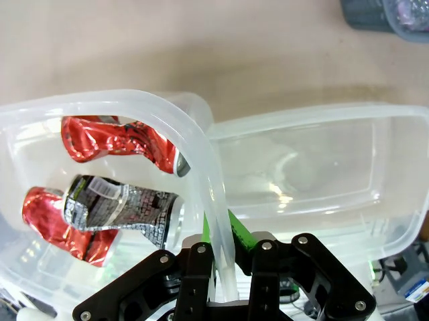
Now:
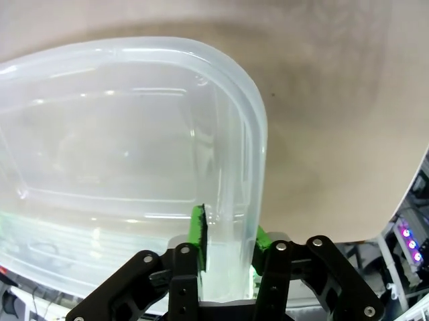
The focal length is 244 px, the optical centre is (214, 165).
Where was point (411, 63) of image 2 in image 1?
out of view
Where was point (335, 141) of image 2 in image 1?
out of view
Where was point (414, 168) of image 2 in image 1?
out of view
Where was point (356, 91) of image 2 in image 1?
out of view
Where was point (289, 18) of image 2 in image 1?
[415, 81]
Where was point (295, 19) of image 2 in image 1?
[417, 81]
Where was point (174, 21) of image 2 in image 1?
[371, 85]
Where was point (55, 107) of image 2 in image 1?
[290, 138]
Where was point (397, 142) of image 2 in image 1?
out of view
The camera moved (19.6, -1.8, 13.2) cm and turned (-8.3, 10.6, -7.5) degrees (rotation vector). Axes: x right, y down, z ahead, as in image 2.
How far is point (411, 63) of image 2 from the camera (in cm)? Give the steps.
Match in image 1: out of view, so can't triangulate
Estimated depth ≈ 14.4 cm
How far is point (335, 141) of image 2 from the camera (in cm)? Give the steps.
Match in image 1: out of view, so can't triangulate
Estimated depth ≈ 19.4 cm
